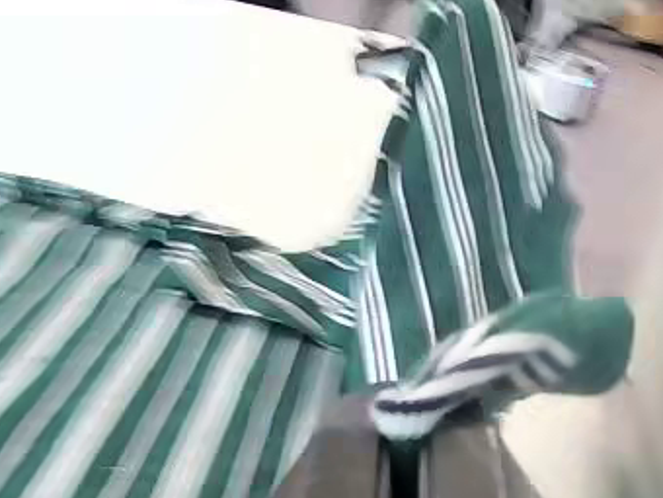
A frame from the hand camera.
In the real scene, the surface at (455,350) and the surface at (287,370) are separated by 17.1 centimetres, point to point.
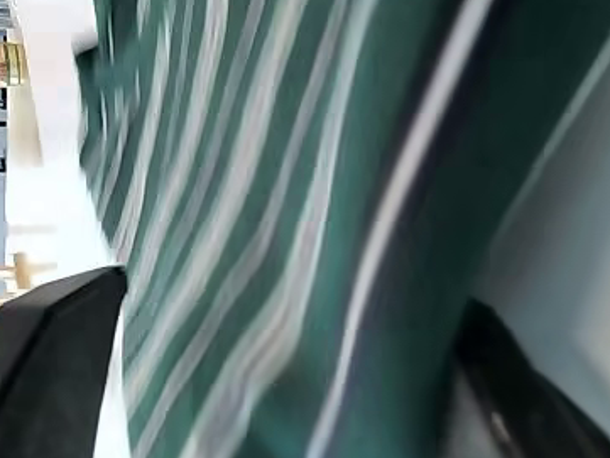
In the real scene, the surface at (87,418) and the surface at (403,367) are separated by 5.0 centimetres, point to point.
